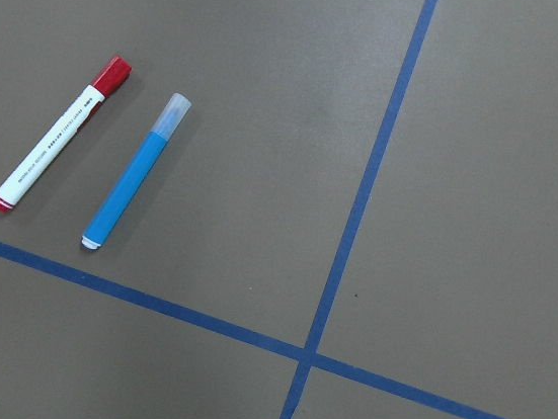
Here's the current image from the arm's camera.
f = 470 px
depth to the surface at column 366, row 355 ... 0.367 m.
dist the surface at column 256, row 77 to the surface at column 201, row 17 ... 0.066 m.
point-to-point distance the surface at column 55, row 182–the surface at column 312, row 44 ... 0.231 m.
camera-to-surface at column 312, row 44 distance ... 0.382 m.
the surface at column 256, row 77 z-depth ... 0.374 m.
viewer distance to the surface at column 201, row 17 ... 0.372 m.
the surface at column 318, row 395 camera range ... 0.361 m.
